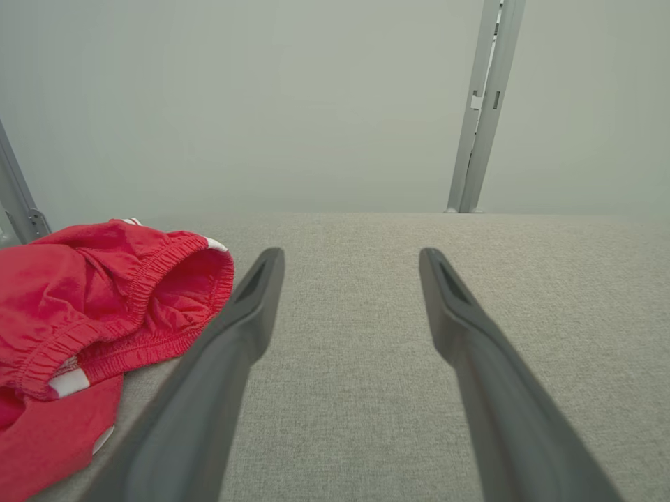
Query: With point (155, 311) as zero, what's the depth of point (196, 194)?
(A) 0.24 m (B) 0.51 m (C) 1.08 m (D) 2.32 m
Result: B
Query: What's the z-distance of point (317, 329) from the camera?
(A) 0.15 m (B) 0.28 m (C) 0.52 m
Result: B
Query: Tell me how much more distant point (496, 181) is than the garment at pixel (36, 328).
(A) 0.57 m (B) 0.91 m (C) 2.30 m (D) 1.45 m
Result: A
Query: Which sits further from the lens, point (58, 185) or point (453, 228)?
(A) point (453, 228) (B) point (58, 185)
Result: B
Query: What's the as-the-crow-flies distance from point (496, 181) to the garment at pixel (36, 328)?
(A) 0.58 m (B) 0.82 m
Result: B
